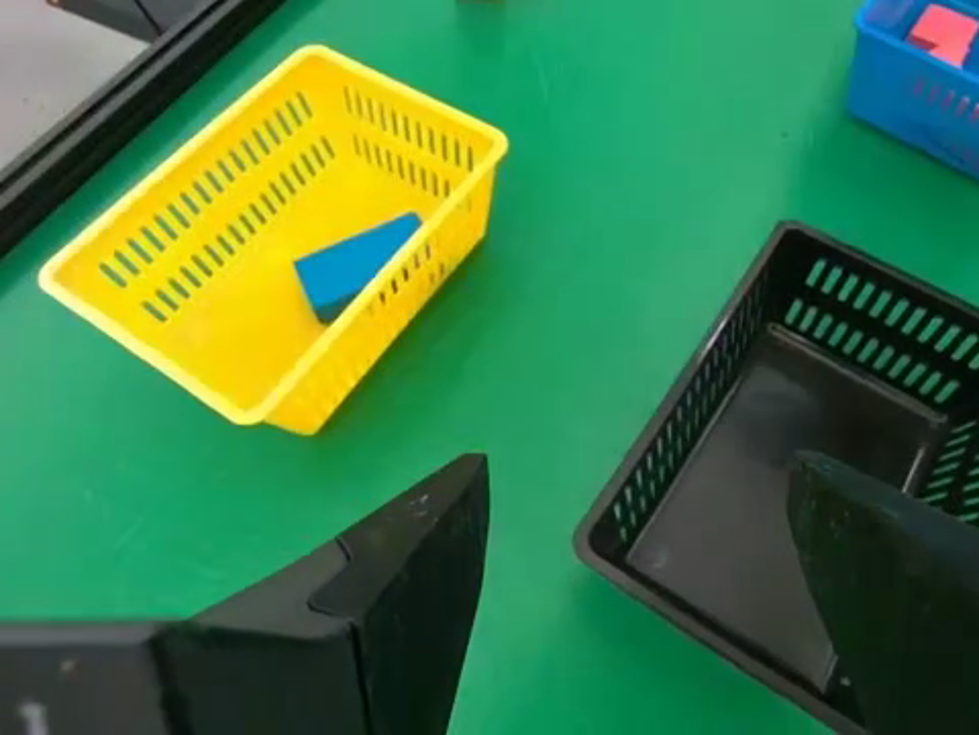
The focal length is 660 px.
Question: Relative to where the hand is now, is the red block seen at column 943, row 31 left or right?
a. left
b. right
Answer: b.

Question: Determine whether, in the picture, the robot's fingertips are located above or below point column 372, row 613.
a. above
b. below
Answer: a.

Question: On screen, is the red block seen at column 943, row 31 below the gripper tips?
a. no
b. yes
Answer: a.

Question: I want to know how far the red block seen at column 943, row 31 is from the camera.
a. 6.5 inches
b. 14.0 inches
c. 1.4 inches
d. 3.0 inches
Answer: b.

